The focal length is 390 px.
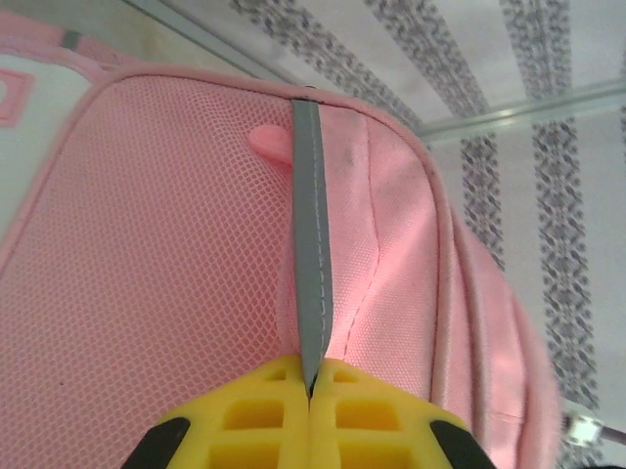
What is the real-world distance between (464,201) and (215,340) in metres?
0.80

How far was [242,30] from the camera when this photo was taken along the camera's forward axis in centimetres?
50.7

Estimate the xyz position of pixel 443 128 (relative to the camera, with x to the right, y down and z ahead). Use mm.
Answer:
(296, -236, 829)

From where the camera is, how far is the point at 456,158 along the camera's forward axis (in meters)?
0.83

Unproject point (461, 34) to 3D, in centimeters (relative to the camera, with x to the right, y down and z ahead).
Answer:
(21.4, -28.1, 52.7)

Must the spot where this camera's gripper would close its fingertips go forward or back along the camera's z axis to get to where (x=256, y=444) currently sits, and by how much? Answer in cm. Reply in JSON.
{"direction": "back", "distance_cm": 3.4}

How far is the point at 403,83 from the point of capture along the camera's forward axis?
0.66 meters

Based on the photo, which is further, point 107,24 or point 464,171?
point 464,171

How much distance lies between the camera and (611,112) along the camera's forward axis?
67.3cm

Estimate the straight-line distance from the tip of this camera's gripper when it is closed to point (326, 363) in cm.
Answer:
1.1

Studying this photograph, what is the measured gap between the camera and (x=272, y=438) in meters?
0.06

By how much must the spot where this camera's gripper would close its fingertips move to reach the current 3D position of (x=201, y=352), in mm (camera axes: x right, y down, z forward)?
(-30, -2, 13)

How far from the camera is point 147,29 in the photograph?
1.339ft

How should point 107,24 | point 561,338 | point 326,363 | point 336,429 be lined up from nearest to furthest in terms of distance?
point 336,429
point 326,363
point 107,24
point 561,338

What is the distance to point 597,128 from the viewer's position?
2.240ft

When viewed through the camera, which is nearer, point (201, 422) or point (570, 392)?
point (201, 422)

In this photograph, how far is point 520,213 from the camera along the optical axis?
2.451ft

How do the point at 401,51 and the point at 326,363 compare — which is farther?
the point at 401,51

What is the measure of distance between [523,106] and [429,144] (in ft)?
0.64

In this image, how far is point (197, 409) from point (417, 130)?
87.6 centimetres

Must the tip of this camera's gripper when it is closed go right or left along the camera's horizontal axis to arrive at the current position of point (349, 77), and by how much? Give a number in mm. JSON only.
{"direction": "right", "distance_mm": 71}

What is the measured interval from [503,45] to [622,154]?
31.4cm

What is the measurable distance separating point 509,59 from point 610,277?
41.2 centimetres

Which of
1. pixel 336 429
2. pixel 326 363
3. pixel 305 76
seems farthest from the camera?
pixel 305 76

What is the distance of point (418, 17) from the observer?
491 mm

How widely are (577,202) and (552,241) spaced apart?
8.2 centimetres

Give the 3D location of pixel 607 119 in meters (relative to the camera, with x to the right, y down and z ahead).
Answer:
(0.535, -0.210, 0.675)
